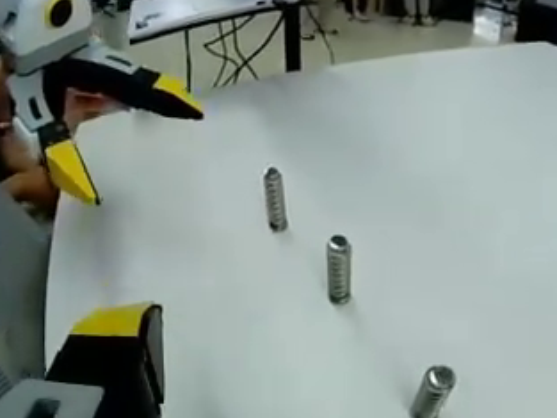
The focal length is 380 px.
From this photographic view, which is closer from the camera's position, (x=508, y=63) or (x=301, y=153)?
(x=301, y=153)

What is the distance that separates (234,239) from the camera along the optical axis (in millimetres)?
327

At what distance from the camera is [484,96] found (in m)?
0.52

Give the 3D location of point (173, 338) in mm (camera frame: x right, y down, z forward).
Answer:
(-78, 93, 252)

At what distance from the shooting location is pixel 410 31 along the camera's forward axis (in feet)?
11.93

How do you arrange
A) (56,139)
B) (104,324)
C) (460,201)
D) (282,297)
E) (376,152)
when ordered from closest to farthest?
(104,324) → (56,139) → (282,297) → (460,201) → (376,152)

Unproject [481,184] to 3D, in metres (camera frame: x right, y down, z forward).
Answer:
(0.207, -0.022, 0.347)

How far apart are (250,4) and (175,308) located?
419 millimetres

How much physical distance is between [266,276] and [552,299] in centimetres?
22.2

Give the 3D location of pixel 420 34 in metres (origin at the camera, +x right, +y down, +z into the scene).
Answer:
(1.480, -1.872, 3.518)

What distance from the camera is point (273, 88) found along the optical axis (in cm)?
58.6

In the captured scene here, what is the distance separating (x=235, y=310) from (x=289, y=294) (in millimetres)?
41

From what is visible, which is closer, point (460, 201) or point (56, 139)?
point (56, 139)

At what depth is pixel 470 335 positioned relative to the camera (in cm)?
22.3

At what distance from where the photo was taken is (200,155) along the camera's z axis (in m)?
0.44

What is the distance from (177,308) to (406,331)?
0.17m

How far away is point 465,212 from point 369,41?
3.47 meters

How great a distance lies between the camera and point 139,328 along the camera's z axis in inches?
3.83

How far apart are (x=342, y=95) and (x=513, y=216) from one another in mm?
330

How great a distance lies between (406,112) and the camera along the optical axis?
1.605 ft

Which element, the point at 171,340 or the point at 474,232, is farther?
the point at 474,232

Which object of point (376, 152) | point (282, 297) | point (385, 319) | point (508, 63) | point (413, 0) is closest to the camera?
point (385, 319)

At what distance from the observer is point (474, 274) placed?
262 mm
